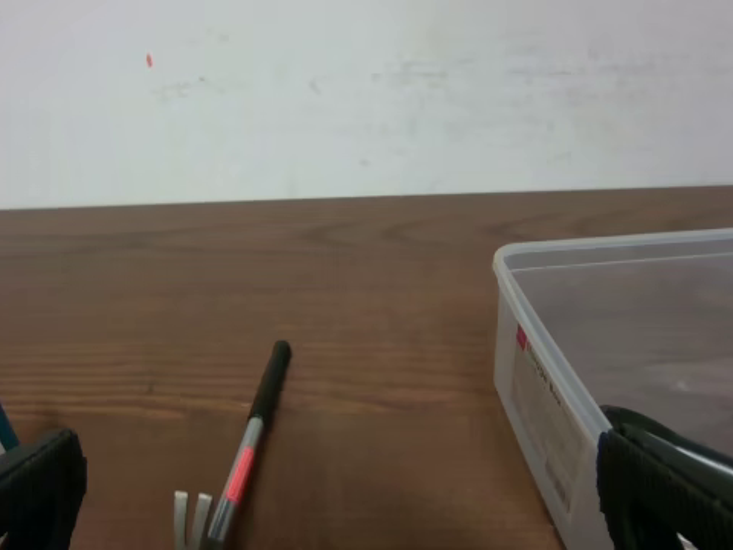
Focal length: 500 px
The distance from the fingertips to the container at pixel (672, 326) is 35.2 centimetres.
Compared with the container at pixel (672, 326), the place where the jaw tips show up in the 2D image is lower.
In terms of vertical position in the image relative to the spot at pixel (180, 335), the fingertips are further down.
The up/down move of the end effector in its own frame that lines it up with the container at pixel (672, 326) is 11.9 centimetres down.
